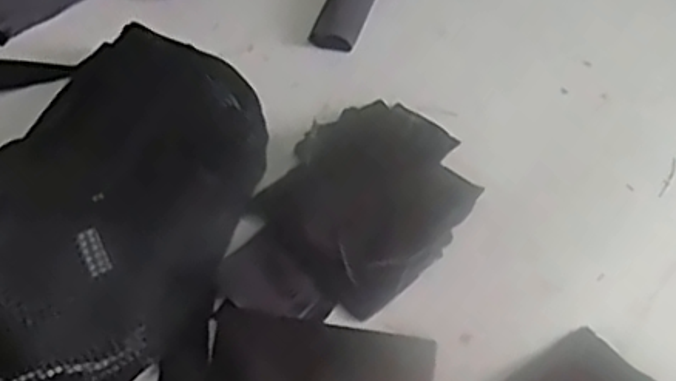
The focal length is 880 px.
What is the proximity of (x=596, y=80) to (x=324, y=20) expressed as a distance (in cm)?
19.3

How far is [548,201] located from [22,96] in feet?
1.170

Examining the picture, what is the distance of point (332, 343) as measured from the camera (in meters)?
0.476

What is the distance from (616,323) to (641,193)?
9.4 cm

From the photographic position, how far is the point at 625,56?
0.600 meters

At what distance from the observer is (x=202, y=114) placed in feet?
1.686

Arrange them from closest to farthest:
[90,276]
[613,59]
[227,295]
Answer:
1. [90,276]
2. [227,295]
3. [613,59]

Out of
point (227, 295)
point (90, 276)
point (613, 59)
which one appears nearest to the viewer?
point (90, 276)

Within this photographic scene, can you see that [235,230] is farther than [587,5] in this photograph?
No

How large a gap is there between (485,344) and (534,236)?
78 mm

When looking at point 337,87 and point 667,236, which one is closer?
point 667,236

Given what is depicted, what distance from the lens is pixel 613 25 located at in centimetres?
61.9

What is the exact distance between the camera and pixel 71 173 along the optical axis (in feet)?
1.598

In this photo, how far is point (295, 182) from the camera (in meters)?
0.545

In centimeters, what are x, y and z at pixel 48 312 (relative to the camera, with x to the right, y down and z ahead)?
(-13.5, 5.7, 42.0)

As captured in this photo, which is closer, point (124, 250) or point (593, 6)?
point (124, 250)

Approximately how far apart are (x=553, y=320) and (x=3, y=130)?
374 millimetres

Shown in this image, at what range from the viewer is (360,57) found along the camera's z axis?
618 millimetres

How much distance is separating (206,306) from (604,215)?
9.31 inches

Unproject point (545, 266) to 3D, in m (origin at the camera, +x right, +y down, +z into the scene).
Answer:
(0.118, 0.043, 0.495)

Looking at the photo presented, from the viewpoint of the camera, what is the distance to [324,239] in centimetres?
50.8

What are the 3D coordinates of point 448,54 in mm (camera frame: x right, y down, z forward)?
(77, -95, 615)

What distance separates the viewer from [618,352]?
458 millimetres
